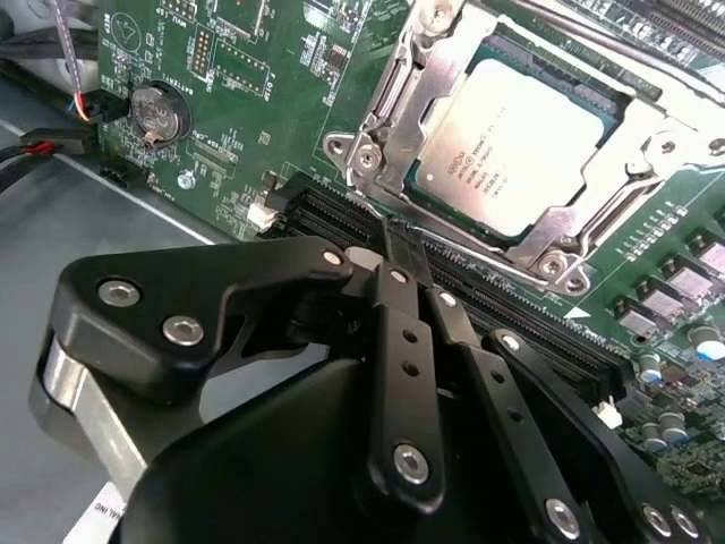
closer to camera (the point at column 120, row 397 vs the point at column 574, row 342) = the point at column 120, row 397
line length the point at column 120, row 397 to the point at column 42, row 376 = 2.1 centimetres
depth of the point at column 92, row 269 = 7.6 centimetres
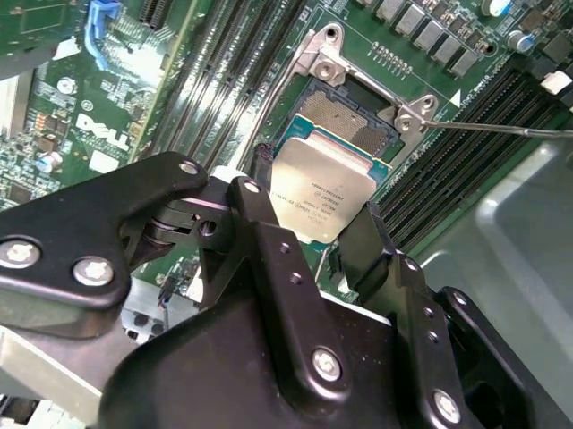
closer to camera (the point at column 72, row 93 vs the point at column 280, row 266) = the point at column 280, row 266
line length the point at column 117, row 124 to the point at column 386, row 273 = 14.5 centimetres
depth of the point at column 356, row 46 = 15.3 centimetres
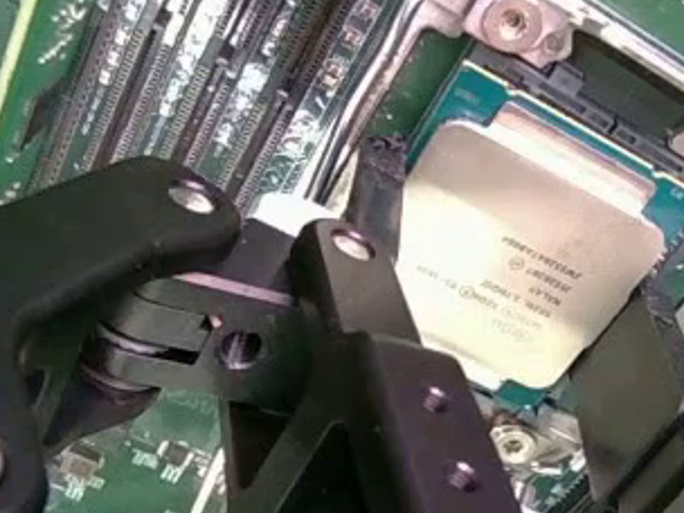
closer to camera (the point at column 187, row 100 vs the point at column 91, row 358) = the point at column 91, row 358
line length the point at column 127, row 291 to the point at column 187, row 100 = 5.8 centimetres
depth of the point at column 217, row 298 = 10.3 centimetres
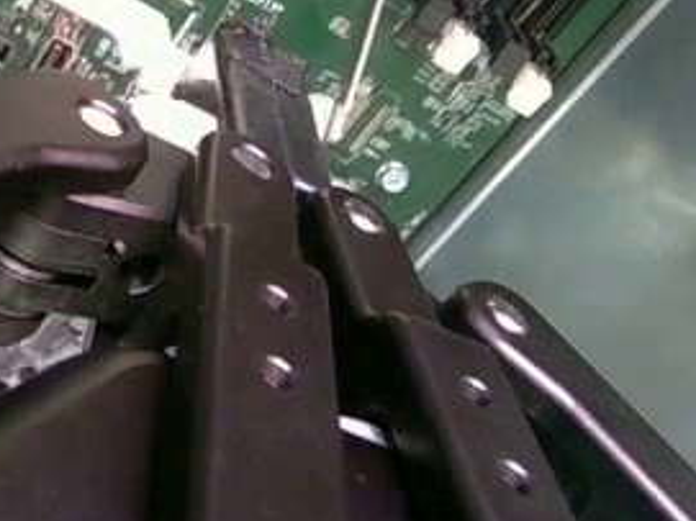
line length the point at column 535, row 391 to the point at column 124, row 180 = 5.1 centimetres
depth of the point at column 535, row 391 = 11.9 centimetres
